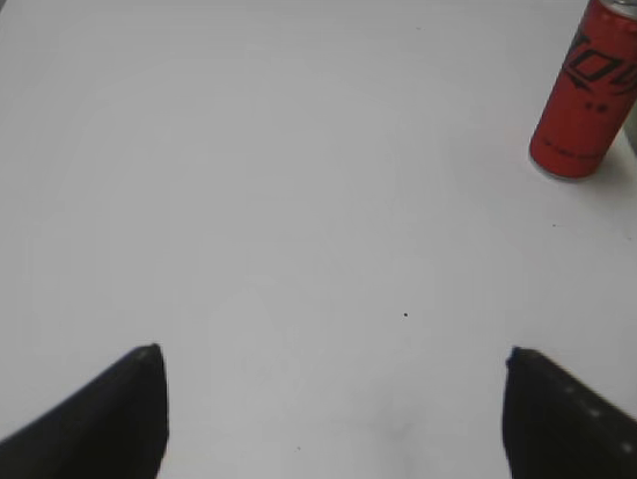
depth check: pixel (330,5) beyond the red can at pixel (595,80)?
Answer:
yes
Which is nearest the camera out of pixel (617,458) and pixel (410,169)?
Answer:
pixel (617,458)
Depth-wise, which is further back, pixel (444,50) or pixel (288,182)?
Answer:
pixel (444,50)
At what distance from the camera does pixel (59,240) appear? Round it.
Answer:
approximately 42 cm
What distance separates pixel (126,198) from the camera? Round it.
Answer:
approximately 44 cm
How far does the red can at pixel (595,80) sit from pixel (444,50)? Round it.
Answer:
approximately 20 cm
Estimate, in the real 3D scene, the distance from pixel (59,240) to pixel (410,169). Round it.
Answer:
approximately 27 cm
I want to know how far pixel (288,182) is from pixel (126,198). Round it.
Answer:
approximately 13 cm
